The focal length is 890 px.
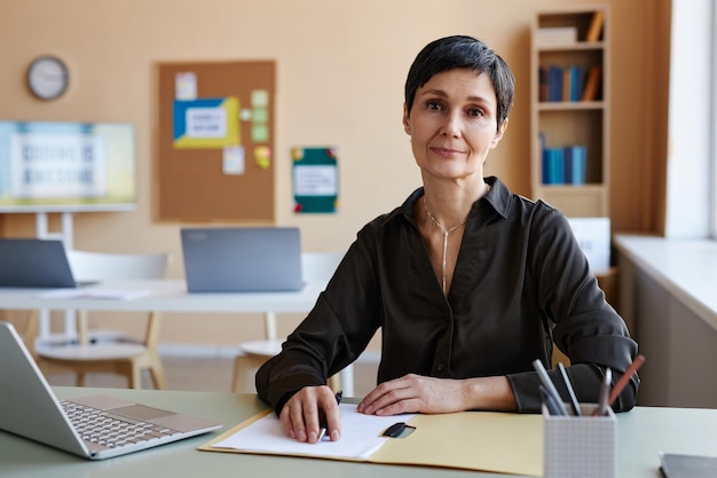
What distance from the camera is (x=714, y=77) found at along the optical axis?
453cm

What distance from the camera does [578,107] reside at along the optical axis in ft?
16.9

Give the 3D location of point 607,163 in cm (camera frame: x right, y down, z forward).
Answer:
(144, -44, 516)

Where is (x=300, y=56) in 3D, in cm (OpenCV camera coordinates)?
(-38, -120, 587)

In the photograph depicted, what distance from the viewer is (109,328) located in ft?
20.6

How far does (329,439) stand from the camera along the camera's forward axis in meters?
1.29

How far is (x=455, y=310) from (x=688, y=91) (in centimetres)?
331

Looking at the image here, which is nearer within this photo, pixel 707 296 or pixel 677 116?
pixel 707 296

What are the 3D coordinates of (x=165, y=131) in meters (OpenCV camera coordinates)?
(-1.31, -0.73, 6.04)

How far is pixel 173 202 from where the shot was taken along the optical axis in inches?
239

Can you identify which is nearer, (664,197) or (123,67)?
(664,197)

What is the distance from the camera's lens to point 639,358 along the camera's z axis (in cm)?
97

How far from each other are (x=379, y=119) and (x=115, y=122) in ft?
6.03

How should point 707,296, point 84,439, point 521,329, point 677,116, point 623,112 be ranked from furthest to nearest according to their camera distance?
point 623,112
point 677,116
point 707,296
point 521,329
point 84,439

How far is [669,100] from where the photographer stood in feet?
15.0

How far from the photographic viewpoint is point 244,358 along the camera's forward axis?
3.63m

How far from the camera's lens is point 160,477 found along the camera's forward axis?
3.69 feet

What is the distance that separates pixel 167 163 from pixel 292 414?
4.90 meters

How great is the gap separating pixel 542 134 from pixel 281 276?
8.55ft

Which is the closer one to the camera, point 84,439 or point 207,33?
point 84,439

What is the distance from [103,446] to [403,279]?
732mm

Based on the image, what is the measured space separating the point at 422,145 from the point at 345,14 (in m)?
4.28

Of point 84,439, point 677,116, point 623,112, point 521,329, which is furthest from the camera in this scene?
point 623,112
